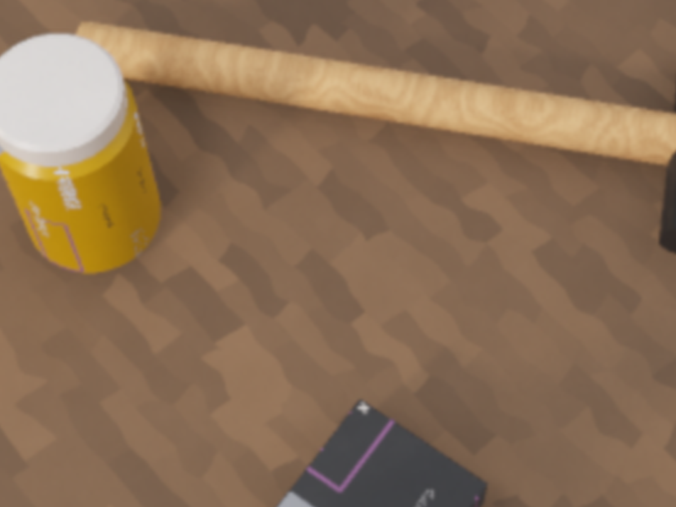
Prompt: Need depth of the surface at (x=199, y=383) from the camera. In centimeters, please. Roughly is fine. Write numbers in words.
Response: sixty-seven centimetres

Prompt: What's the camera depth reading for the surface at (x=647, y=211), in centimeters? Roughly is fine. Write numbers in words.
Response: seventy centimetres

Prompt: In the actual world, the surface at (x=231, y=91) is how far from the surface at (x=118, y=150), in centimeters? Roughly is fine. Write numbers in words.
Response: twelve centimetres

Prompt: How much further from the lens than the surface at (x=473, y=478) is the surface at (x=314, y=94), in centimeters? Roughly is fine. Write numbers in words.
Response: ten centimetres

